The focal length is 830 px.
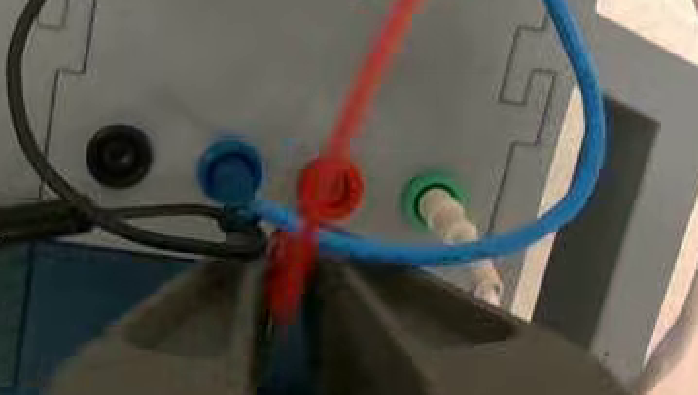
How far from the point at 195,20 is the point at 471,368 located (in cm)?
10.3

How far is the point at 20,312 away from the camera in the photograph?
17.7 centimetres

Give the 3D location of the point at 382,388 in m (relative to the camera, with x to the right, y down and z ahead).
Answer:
(0.003, 0.021, 0.097)

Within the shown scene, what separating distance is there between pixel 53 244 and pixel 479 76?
99 mm

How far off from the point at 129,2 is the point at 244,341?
0.304 feet

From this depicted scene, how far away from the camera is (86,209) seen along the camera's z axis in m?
0.16

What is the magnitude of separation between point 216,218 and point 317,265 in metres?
0.05

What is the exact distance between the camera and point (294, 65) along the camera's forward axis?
0.564 feet

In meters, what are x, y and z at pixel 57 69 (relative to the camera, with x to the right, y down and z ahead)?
(-0.060, -0.026, 0.161)

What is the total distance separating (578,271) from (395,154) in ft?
0.20

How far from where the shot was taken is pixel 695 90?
195 mm

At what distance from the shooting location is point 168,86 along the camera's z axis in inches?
6.59

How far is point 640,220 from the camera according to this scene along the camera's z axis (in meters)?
0.20

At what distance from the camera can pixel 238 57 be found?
0.553 ft

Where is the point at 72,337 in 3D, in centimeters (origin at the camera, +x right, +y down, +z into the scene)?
(-6.2, 3.1, 18.1)

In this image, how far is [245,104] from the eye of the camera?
6.78 inches

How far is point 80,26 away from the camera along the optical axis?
159mm
